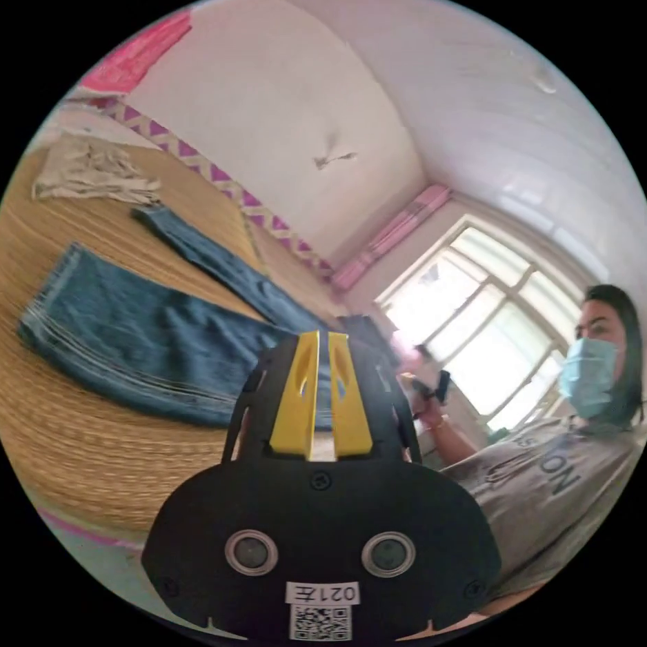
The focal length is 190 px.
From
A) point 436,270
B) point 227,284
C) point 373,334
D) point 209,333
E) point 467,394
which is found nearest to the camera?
point 209,333

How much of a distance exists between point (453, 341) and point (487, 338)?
425 mm

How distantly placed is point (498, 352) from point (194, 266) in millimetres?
2654

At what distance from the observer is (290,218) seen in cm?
218.5

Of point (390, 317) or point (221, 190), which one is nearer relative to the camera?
point (221, 190)

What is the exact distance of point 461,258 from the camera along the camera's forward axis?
218.1 centimetres

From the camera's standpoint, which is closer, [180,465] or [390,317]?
[180,465]

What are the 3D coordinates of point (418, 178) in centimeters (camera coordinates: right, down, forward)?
(149.4, -234.1, 239.3)

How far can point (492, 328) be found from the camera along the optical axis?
69.21 inches

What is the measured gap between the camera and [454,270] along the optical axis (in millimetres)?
2229

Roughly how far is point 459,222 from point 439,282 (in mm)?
1003

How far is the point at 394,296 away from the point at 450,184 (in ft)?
6.881

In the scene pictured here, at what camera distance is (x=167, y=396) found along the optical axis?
0.552 feet

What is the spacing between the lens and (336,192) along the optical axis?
218.4 cm

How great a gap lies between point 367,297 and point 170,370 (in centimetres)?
260.0

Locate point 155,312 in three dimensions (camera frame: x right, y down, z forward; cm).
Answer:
(-24.2, -1.9, 21.9)

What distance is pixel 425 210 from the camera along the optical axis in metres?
2.397

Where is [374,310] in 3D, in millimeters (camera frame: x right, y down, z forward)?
(671, -171, 2516)

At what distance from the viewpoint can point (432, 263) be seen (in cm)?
243.3

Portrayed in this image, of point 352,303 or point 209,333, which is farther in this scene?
point 352,303

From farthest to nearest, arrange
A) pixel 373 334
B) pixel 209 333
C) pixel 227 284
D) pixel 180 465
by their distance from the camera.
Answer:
pixel 373 334 → pixel 227 284 → pixel 209 333 → pixel 180 465

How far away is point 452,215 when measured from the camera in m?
2.268

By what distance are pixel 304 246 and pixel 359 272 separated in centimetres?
86.0
